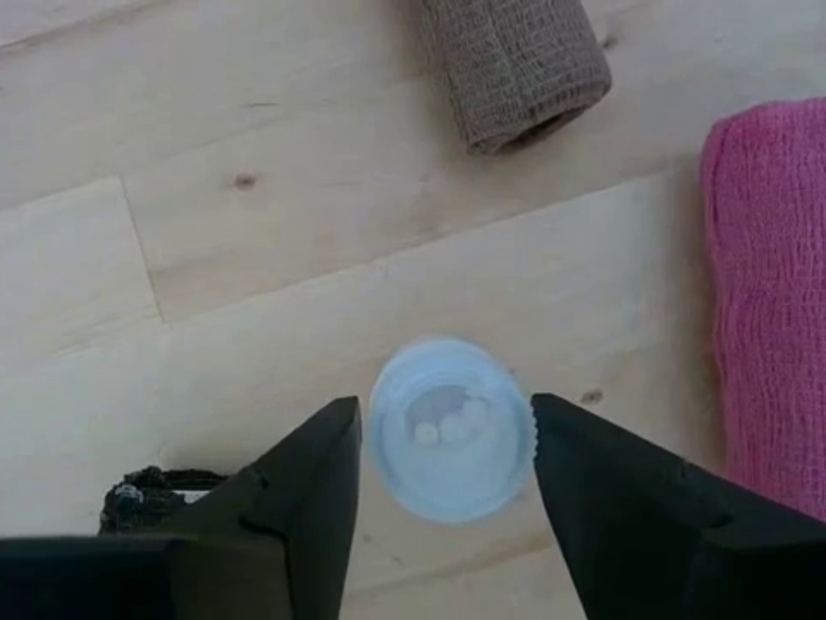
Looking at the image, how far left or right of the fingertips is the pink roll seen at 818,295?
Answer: 8.5 centimetres to the right
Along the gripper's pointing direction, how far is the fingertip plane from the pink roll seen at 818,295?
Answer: ~2.2 centimetres
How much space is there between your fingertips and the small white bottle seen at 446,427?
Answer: ~0.5 centimetres
